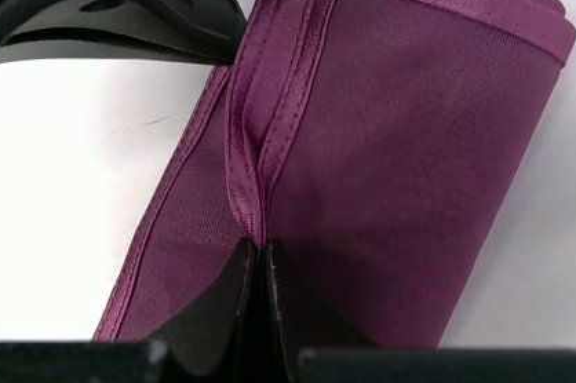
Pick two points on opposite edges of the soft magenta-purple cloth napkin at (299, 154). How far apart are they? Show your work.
Physical size ≈ 8.9 cm
Endpoints: (197, 108), (484, 238)
Size in the image = √((484 − 197)² + (238 − 108)²) = 315 px
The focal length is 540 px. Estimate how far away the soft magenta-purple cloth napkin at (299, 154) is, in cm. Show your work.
Depth = focal length × physical size / size in the image = 540 × 8.9 / 315 = 15.3 cm
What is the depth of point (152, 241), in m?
0.164
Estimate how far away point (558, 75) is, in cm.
13.4
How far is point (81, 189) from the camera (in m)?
0.189
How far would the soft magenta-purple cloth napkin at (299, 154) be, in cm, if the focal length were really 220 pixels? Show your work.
Depth = focal length × physical size / size in the image = 220 × 8.9 / 315 = 6.2 cm
